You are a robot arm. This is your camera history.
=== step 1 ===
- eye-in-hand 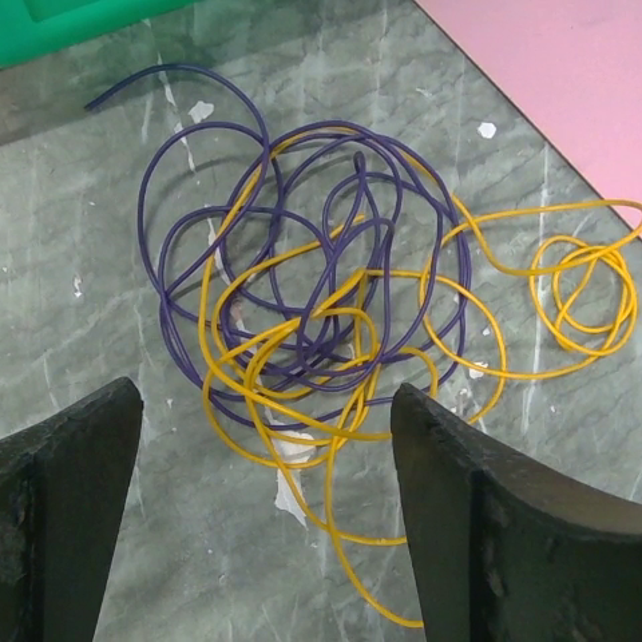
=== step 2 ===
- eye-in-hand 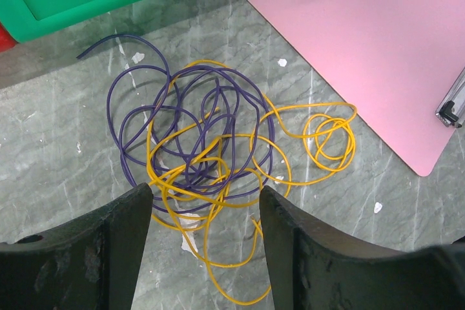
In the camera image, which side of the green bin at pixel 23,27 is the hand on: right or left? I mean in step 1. right
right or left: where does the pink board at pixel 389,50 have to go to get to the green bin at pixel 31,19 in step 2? left
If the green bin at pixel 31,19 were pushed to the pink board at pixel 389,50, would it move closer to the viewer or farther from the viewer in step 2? farther
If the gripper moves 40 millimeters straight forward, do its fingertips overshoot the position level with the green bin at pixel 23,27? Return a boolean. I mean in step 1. False
